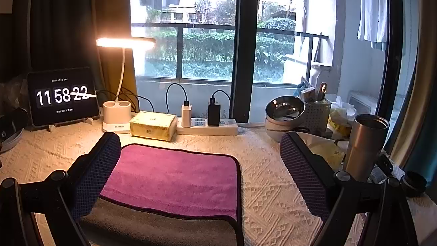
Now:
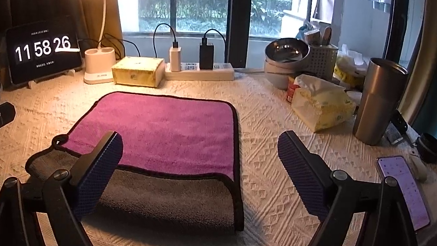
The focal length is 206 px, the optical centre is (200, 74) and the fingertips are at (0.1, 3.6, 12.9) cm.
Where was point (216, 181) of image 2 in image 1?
[223, 221]
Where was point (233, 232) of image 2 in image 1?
out of view
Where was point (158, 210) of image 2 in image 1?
[180, 242]
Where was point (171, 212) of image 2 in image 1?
[189, 244]
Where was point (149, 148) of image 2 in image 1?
[168, 195]
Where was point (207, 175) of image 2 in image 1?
[215, 217]
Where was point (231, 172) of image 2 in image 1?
[235, 214]
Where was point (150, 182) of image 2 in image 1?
[171, 222]
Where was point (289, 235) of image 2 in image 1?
out of view
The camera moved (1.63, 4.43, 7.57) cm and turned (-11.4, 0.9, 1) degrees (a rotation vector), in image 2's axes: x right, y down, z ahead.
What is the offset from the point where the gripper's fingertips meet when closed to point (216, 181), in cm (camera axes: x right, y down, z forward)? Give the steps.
Same point in image 1: (223, 221)
Lens distortion: too large to triangulate
Depth ~ 22.7 cm
Right of the camera ~ 2.0 cm
Down from the camera ~ 13.2 cm
From the fingertips = (right, down, depth) - fingertips = (2.0, 13.2, 22.7) - (0.1, 3.6, 12.9) = (1.9, 9.6, 9.8) cm
Between the fingers? no
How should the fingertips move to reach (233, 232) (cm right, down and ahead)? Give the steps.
Same point in image 1: out of view, so can't triangulate
Depth ~ 16.5 cm
Right of the camera ~ 3.5 cm
Down from the camera ~ 16.5 cm
From the fingertips = (right, down, depth) - fingertips = (3.5, 16.5, 16.5) - (0.1, 3.6, 12.9) = (3.4, 12.9, 3.6) cm
Between the fingers? no
